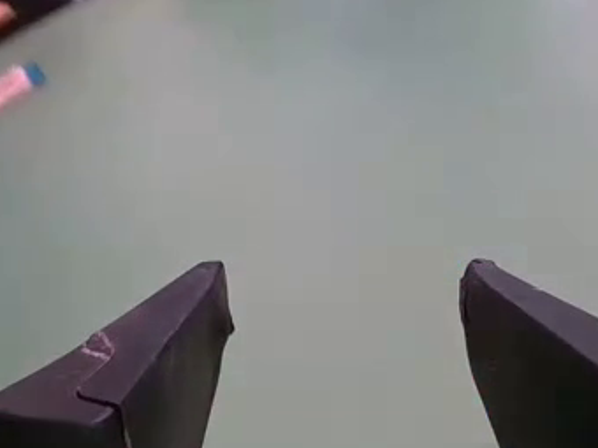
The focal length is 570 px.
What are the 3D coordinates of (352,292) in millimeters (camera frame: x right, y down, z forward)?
(34, 43, 364)

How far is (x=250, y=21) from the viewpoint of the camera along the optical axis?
0.529 m

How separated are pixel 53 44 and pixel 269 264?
0.404 metres

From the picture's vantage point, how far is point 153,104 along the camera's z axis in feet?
1.684

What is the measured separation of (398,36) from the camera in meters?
0.462

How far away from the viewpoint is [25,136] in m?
0.550

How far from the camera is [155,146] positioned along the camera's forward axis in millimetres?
485

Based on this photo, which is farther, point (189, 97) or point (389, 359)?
point (189, 97)

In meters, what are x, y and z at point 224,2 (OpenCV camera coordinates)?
(-0.074, -0.220, 0.556)

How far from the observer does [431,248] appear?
36.2 cm

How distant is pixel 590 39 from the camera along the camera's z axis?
15.85 inches

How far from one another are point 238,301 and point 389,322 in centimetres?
10.3

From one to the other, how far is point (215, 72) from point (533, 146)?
0.915 ft

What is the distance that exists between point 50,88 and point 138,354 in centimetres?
58.0

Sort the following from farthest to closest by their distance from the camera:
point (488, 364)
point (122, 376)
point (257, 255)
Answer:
point (257, 255) → point (488, 364) → point (122, 376)

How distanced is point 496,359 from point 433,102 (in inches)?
13.79

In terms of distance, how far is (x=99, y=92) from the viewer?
54.8 centimetres

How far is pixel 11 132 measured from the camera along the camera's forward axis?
22.07 inches

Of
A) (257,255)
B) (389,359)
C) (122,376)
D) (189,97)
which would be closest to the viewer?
(122,376)

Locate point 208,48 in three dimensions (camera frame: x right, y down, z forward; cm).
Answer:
(-8.5, -16.5, 52.9)

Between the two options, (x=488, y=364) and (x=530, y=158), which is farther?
(x=530, y=158)

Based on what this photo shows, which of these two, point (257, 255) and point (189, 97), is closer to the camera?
point (257, 255)

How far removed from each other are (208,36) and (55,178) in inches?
7.60
